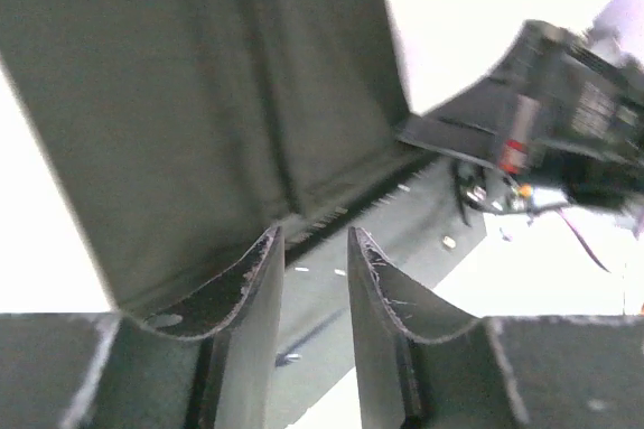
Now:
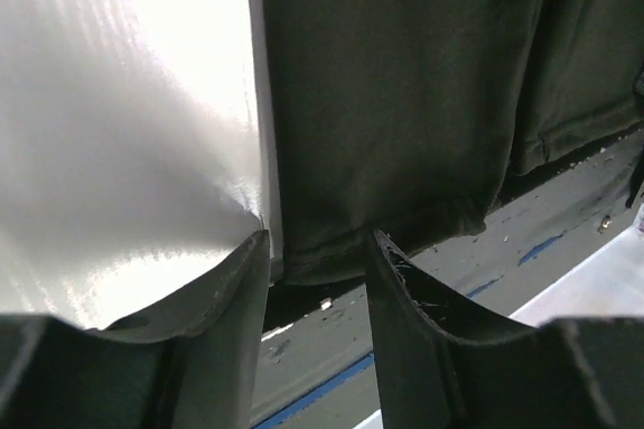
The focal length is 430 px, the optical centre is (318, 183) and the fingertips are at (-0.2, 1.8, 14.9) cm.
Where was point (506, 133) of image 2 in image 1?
[266, 195]
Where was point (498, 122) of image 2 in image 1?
[256, 189]
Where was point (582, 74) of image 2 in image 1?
[334, 139]
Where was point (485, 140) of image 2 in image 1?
[249, 203]
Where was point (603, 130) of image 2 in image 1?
[372, 173]
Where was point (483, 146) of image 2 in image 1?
[249, 207]
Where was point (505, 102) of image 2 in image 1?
[255, 175]
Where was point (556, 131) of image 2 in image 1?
[324, 184]
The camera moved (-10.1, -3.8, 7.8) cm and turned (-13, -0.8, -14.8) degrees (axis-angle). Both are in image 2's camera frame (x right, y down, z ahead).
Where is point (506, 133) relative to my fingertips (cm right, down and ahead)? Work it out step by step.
In image 1: (266, 195)
Lens distortion: small
With the camera's turn undone = (266, 195) rotated by (13, 0.8, 14.8) degrees = (282, 84)
Parallax in x = 282 − 506 = -224 px
Pixels from centre = 282 − 318 = -36 px
Depth = (focal length × move right − pixels from centre × move ahead) ÷ parallax = (430 × (-10.1) − (-36) × 7.8) ÷ (-224) = (-4343 − (-280.8)) ÷ (-224) = -4062.2 ÷ (-224) = 18.1 cm
Right of the camera = (x − centre x) × depth ÷ focal length = (506 − 318) × 18.1 ÷ 430 = 7.9 cm
Down from the camera = (y − centre y) × depth ÷ focal length = (133 − 183) × 18.1 ÷ 430 = -2.1 cm
From the fingertips = (right, down, depth) − fingertips = (7.9, -2.1, 18.1) − (-0.2, 1.8, 14.9) = (8.1, -3.9, 3.2) cm
Between the fingers? no
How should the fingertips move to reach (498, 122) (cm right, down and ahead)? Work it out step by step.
In image 1: (256, 189)
Lens distortion: small
With the camera's turn undone = (256, 189) rotated by (13, 0.8, 14.8) degrees = (274, 75)
Parallax in x = 274 − 498 = -224 px
Pixels from centre = 274 − 318 = -44 px
Depth = (focal length × move right − pixels from centre × move ahead) ÷ parallax = (430 × (-10.1) − (-44) × 7.8) ÷ (-224) = (-4343 − (-343.2)) ÷ (-224) = -3999.8 ÷ (-224) = 17.9 cm
Right of the camera = (x − centre x) × depth ÷ focal length = (498 − 318) × 17.9 ÷ 430 = 7.5 cm
Down from the camera = (y − centre y) × depth ÷ focal length = (122 − 183) × 17.9 ÷ 430 = -2.5 cm
From the fingertips = (right, down, depth) − fingertips = (7.5, -2.5, 17.9) − (-0.2, 1.8, 14.9) = (7.7, -4.3, 3.0) cm
Between the fingers? no
